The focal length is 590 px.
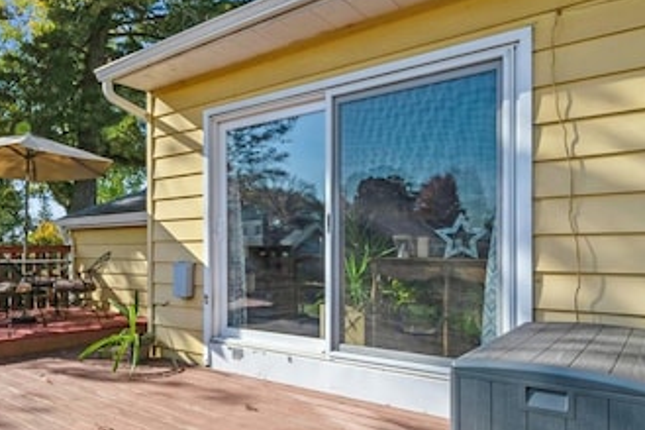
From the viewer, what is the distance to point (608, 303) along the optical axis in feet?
9.81

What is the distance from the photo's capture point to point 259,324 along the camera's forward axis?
165 inches

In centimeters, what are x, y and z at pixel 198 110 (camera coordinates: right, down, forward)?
(-97, -80, 453)

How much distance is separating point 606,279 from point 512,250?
413 millimetres

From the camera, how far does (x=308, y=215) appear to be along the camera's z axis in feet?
12.9

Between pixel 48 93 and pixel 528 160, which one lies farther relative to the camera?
pixel 48 93

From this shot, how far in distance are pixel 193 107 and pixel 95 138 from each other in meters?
7.83

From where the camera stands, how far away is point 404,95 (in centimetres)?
357

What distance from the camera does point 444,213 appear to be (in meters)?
3.39

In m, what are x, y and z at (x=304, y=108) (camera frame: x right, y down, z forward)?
(-0.15, -0.70, 4.02)

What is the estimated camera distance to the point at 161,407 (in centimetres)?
329

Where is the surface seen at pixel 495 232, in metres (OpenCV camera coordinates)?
(0.85, 0.10, 3.26)

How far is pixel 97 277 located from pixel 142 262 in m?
0.79

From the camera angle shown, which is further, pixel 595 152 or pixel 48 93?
pixel 48 93

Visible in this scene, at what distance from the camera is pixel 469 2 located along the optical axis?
3.36m

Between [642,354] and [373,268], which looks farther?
[373,268]

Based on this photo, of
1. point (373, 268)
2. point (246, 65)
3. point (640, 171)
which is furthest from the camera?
point (246, 65)

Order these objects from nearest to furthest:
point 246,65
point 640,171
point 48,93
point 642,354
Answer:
point 642,354
point 640,171
point 246,65
point 48,93

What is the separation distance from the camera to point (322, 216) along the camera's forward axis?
384cm

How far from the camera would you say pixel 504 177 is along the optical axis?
10.6 ft

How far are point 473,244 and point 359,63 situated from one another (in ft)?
4.15

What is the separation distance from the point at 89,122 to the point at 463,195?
9621mm

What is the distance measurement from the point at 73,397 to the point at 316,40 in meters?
2.73
